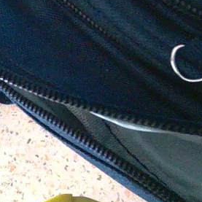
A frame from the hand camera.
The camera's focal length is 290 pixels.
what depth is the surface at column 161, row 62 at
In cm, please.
12.6

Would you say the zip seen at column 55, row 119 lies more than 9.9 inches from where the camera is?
No

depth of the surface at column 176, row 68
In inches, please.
4.9

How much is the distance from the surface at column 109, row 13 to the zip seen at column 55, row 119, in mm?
53

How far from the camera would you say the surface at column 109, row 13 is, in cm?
12.8

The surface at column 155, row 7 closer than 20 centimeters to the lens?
Yes

